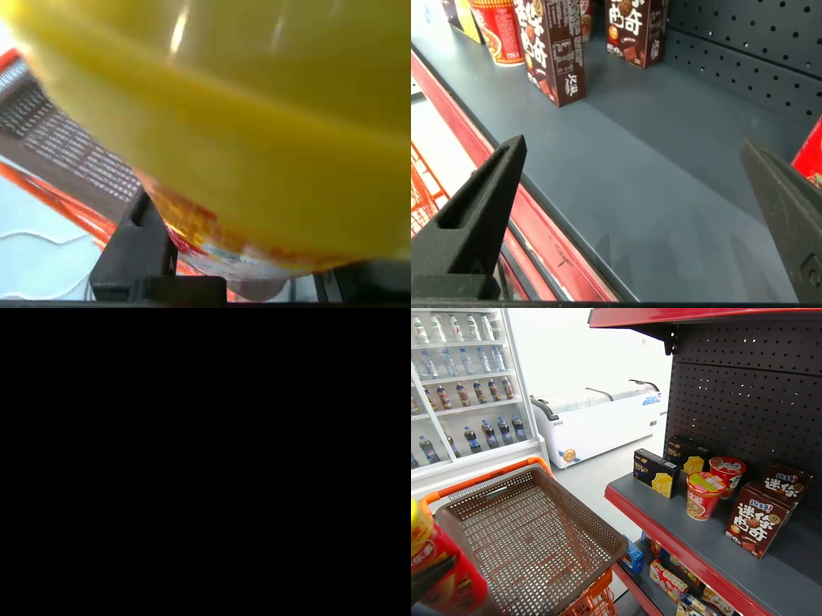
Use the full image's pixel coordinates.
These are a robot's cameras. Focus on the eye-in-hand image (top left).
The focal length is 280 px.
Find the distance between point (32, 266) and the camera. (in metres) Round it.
0.94 metres
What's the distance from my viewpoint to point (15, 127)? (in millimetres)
431 millimetres
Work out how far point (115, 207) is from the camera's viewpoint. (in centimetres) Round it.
38 centimetres
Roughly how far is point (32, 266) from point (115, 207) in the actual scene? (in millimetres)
781 millimetres
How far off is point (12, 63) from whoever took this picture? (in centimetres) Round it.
46 centimetres
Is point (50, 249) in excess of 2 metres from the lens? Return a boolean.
false
